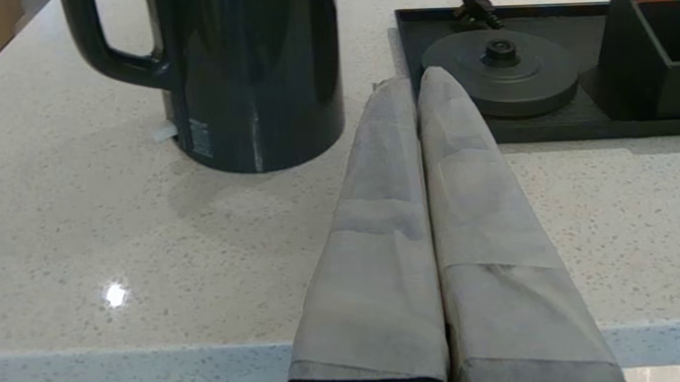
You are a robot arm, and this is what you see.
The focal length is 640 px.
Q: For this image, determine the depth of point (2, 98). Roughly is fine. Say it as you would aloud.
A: sixty-one centimetres
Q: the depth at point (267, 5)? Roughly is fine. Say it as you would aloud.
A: forty-three centimetres
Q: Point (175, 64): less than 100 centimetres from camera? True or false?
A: true
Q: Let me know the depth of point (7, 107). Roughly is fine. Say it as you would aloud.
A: sixty centimetres
